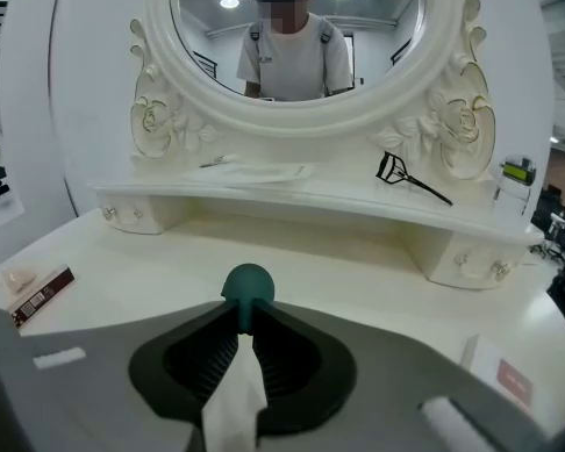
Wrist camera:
deeper object, point column 334, row 97 vs point column 249, row 230	point column 249, row 230
point column 414, row 232 → point column 198, row 165 length (millimeters)	361
point column 198, row 165 depth value (millimeters)	276
point column 142, row 108 distance from lens (millimeters)	231
point column 126, row 120 camera distance (millimeters)	284
depth reading for point column 397, row 252 (millimeters)	240
point column 414, row 232 depth value (millimeters)	230
